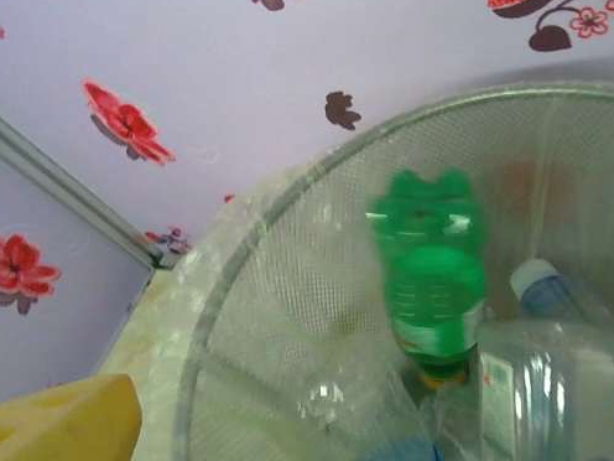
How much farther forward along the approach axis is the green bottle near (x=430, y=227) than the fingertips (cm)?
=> 15.1 centimetres
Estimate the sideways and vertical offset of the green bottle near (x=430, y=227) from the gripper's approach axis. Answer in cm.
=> 3.0 centimetres right and 4.3 centimetres down
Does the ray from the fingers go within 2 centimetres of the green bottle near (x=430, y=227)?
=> No
